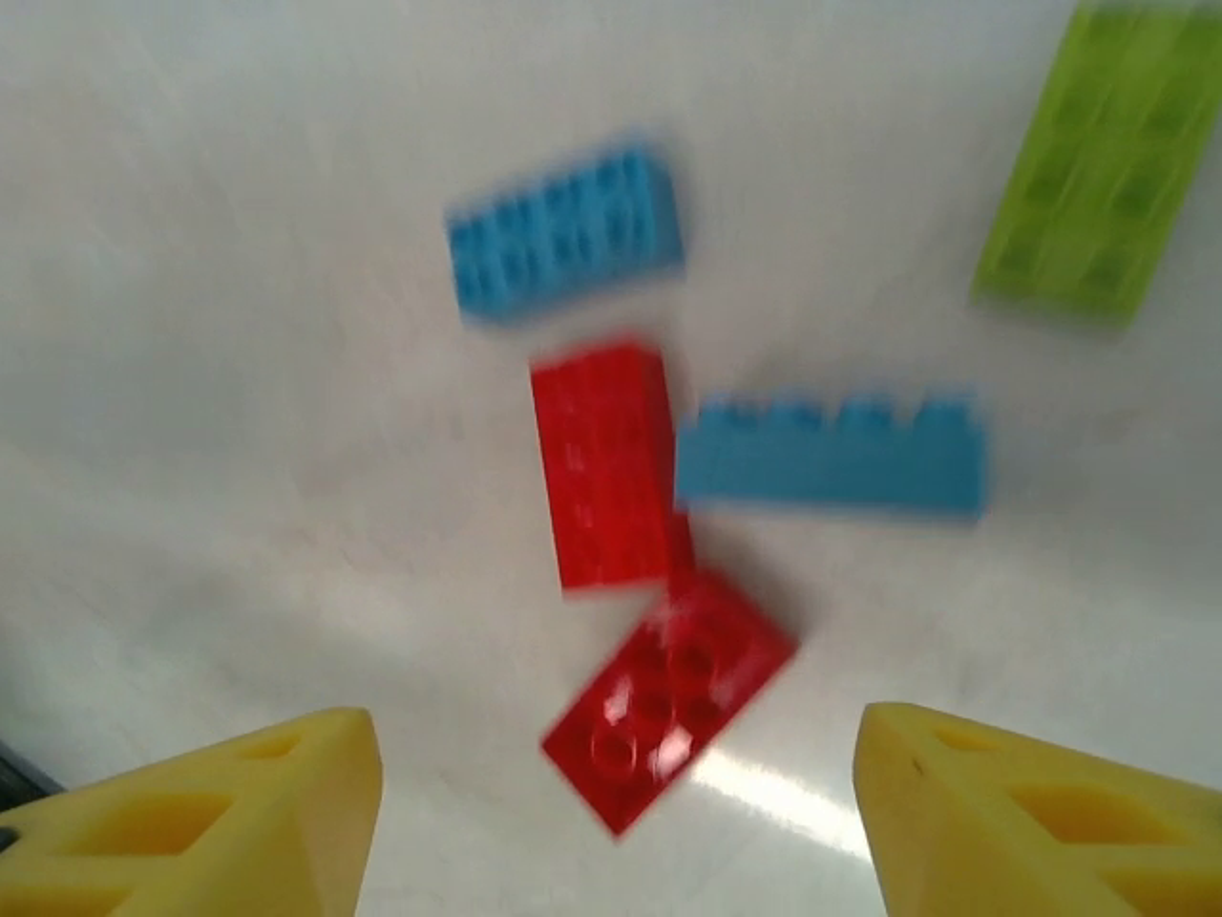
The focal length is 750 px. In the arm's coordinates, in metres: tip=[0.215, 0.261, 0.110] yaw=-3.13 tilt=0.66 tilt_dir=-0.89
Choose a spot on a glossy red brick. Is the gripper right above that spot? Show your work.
Glossy red brick: at (701, 654)
Where the gripper would land: (797, 616)
Gap right in the image ≈ -0.019 m
Gap up in the image ≈ -0.007 m
Image right, in the arm's axes = (cos(yaw), sin(yaw)) = (cos(-3.13), sin(-3.13)) = (-1.000, -0.012)
Image up, in the arm's axes = (-sin(yaw), cos(yaw)) = (0.012, -1.000)
Move = gap right × image right + gap up × image up = -0.019 × (-1.000, -0.012) + (-0.007) × (0.012, -1.000) = (0.019, 0.007) m
Target = tip + move = (0.215, 0.261) + (0.019, 0.007) = (0.234, 0.268) m
Length of the move = √(0.019² + 0.007²) = 0.02025 m
Lined up (within 0.02 m)? 0.02025 ≥ 0.02, so no
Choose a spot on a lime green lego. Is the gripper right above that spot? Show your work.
Lime green lego: at (1117, 138)
Where the gripper would land: (797, 616)
Gap right in the image ≈ 0.070 m
Gap up in the image ≈ 0.102 m
Image right, in the arm's axes = (cos(yaw), sin(yaw)) = (cos(-3.13), sin(-3.13)) = (-1.000, -0.012)
Image up, in the arm's axes = (-sin(yaw), cos(yaw)) = (0.012, -1.000)
Move = gap right × image right + gap up × image up = 0.070 × (-1.000, -0.012) + 0.102 × (0.012, -1.000) = (-0.069, -0.103) m
Target = tip + move = (0.215, 0.261) + (-0.069, -0.103) = (0.146, 0.158) m
Length of the move = √((-0.069)² + (-0.103)²) = 0.124 m
Lined up (within 0.02 m)? 0.124 ≥ 0.02, so no
